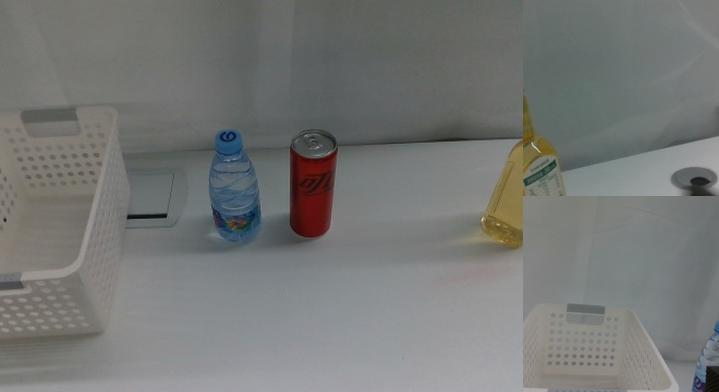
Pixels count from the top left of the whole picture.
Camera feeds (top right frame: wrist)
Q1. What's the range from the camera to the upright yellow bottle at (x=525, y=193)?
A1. 33.6 cm

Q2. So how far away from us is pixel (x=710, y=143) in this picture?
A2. 62.1 cm

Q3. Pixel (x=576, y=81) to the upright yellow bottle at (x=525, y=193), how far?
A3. 27.2 cm

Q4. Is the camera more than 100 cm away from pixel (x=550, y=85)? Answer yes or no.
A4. no

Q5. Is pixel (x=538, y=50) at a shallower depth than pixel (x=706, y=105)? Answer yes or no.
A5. yes

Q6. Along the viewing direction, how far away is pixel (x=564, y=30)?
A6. 55.8 cm

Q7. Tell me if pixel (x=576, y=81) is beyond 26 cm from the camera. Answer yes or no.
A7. yes

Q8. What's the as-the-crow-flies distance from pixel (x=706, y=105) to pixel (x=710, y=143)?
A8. 7.5 cm

